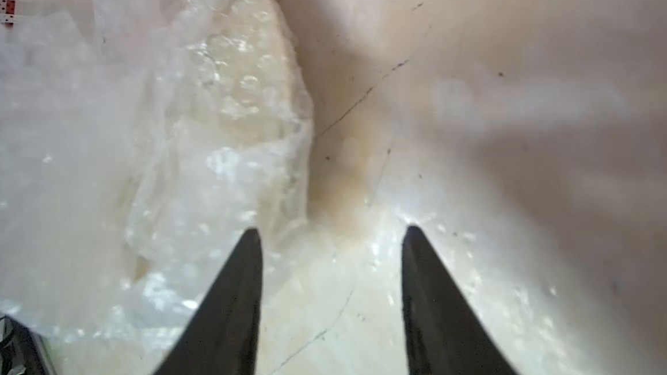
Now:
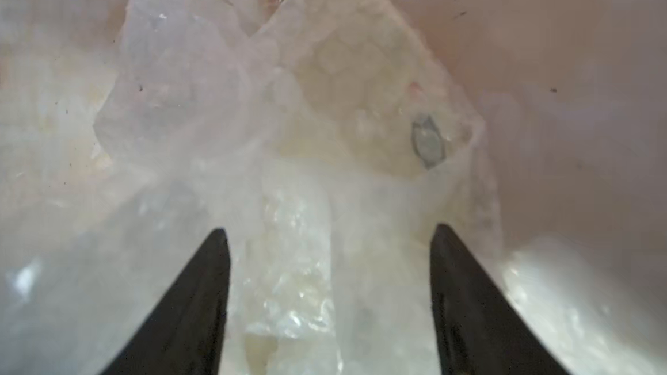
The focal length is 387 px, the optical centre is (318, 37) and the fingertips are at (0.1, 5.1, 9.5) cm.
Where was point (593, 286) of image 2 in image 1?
[542, 266]
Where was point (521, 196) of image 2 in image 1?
[473, 177]
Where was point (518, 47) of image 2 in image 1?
[468, 33]
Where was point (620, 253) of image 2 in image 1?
[566, 233]
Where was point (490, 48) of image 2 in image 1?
[443, 36]
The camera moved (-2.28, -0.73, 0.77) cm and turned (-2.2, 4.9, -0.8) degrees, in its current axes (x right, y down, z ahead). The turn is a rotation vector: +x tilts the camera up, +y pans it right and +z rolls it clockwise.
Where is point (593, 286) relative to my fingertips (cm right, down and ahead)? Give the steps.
Same point in image 1: (542, 266)
Lens distortion: small
Corrected for the turn = (542, 266) rotated by (2.2, -4.9, 0.8) degrees = (493, 240)
Disparity in x = 493 - 593 = -100 px
Pixels from centre = 493 - 318 = 175 px
Depth = (focal length * move right - pixels from centre * move ahead) / disparity = (387 * (-2.28) - 175 * 0.77) / (-100) = (-882.36 - 134.75) / (-100) = -1017.11 / (-100) = 10.2 cm
Right of the camera ≈ 7.3 cm
Down from the camera ≈ 6.2 cm
From the fingertips = (right, down, depth) - fingertips = (7.3, 6.2, 10.2) - (0.1, 5.1, 9.5) = (7.2, 1.1, 0.7) cm
Would the fingertips close on that exact spot? no
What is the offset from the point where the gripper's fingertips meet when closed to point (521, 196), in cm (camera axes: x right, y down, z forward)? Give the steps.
Same point in image 1: (473, 177)
Lens distortion: small
Corrected for the turn = (473, 177) rotated by (2.2, -4.9, 0.8) degrees = (432, 158)
Disparity in x = 432 - 521 = -89 px
Pixels from centre = 432 - 318 = 114 px
Depth = (focal length * move right - pixels from centre * move ahead) / disparity = (387 * (-2.28) - 114 * 0.77) / (-89) = (-882.36 - 87.78) / (-89) = -970.14 / (-89) = 10.9 cm
Right of the camera ≈ 5.7 cm
Down from the camera ≈ 4.2 cm
From the fingertips = (right, down, depth) - fingertips = (5.7, 4.2, 10.9) - (0.1, 5.1, 9.5) = (5.6, -0.9, 1.4) cm
Would the fingertips close on that exact spot? no
